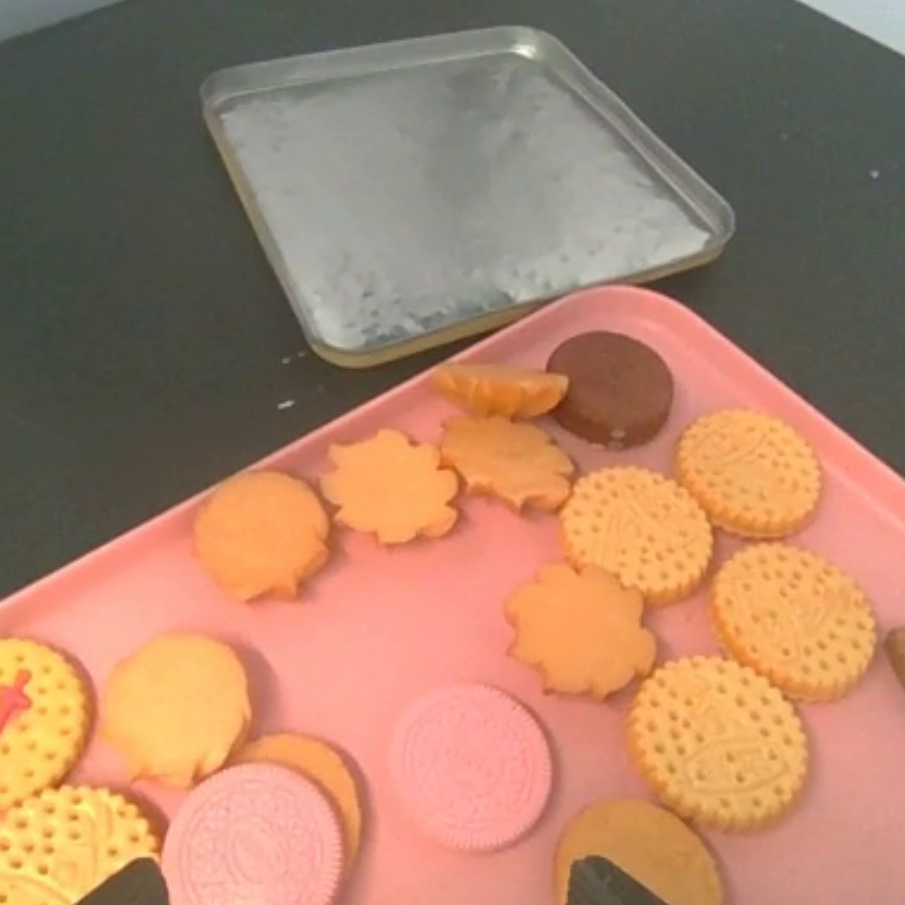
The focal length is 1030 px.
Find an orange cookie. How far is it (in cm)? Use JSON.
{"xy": [573, 611], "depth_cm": 29.7}
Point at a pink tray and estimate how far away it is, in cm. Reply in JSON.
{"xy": [903, 837], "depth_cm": 26.8}
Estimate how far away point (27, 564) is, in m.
0.319
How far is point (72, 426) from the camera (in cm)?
35.7
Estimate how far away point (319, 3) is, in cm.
55.8
